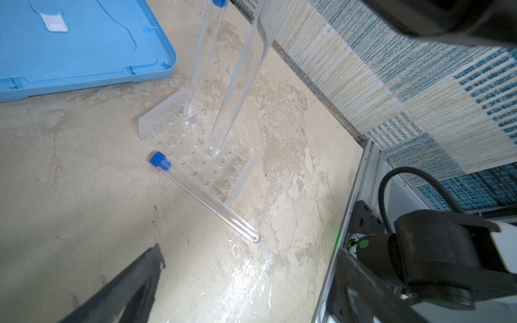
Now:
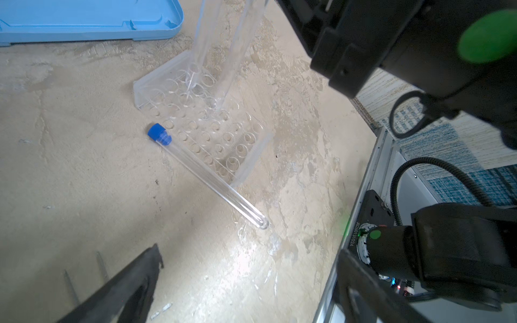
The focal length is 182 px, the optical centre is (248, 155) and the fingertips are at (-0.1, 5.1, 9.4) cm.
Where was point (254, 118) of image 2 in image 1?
[243, 141]
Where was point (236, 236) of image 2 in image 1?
[230, 254]
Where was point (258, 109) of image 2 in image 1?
[247, 133]
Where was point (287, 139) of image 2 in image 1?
[275, 158]
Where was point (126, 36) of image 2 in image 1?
[126, 80]
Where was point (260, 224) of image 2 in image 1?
[254, 238]
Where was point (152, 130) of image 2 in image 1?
[153, 158]
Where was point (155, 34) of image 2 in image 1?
[152, 76]
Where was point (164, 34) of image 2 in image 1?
[160, 74]
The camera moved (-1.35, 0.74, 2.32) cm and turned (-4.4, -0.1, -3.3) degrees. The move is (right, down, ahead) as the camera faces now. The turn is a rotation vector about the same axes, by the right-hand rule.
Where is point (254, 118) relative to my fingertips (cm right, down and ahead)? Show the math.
Same point in image 1: (243, 141)
Lens distortion: small
Corrected for the turn = (243, 141) rotated by (4.4, 0.1, 3.3) degrees = (245, 127)
Shift in x = 245 − 254 = -9 px, too small to triangulate
Estimated depth ≈ 26.5 cm
Right of the camera ≈ 0.8 cm
Down from the camera ≈ -5.1 cm
From the fingertips = (right, down, depth) − fingertips = (0.8, -5.1, 26.5) − (-0.1, 5.1, 9.4) = (0.9, -10.2, 17.1) cm
Between the fingers? no
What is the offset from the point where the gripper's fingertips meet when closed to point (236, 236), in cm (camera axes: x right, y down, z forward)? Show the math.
Same point in image 1: (230, 254)
Lens distortion: small
Corrected for the turn = (230, 254) rotated by (4.4, 0.1, 3.3) degrees = (226, 235)
Shift in x = 226 − 236 = -10 px
Pixels from centre = 226 − 248 = -22 px
Depth = (focal length × move right − pixels from centre × move ahead) ÷ shift = (182 × (-1.35) − (-22) × 2.32) ÷ (-10) = (-245.7 − (-51.04)) ÷ (-10) = -194.66 ÷ (-10) = 19.5 cm
Right of the camera ≈ -1.3 cm
Down from the camera ≈ 8.1 cm
From the fingertips = (right, down, depth) − fingertips = (-1.3, 8.1, 19.5) − (-0.1, 5.1, 9.4) = (-1.2, 3.0, 10.1) cm
Between the fingers? no
